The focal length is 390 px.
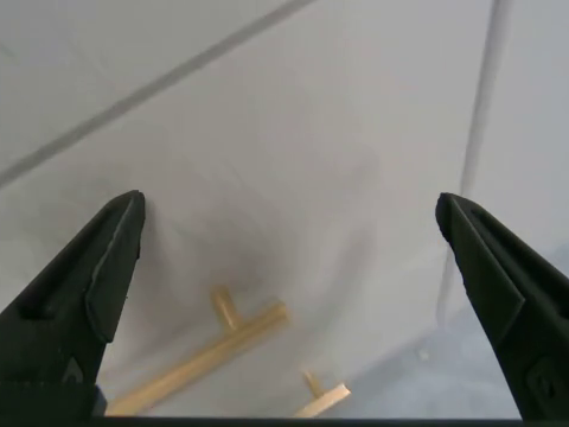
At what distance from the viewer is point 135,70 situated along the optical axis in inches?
5.34

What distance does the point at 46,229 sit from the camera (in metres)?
0.149

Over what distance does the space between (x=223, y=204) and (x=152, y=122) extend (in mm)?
56

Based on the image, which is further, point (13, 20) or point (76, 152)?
point (76, 152)

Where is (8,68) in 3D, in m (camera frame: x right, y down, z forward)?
(-0.081, -0.043, 0.110)

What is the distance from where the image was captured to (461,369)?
578 mm

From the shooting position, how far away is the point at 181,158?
0.165m

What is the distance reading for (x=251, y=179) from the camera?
190mm

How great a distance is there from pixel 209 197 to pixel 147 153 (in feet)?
0.125

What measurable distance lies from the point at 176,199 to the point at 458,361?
1.834ft

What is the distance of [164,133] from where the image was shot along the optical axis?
0.154 m

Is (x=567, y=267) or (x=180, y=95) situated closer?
(x=180, y=95)

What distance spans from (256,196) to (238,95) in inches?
2.12

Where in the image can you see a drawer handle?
[203, 363]

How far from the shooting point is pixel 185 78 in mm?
147

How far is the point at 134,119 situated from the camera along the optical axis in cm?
14.4

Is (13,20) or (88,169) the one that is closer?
(13,20)

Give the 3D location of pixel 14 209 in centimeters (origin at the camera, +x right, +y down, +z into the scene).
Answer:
(-10.0, -0.2, 13.8)
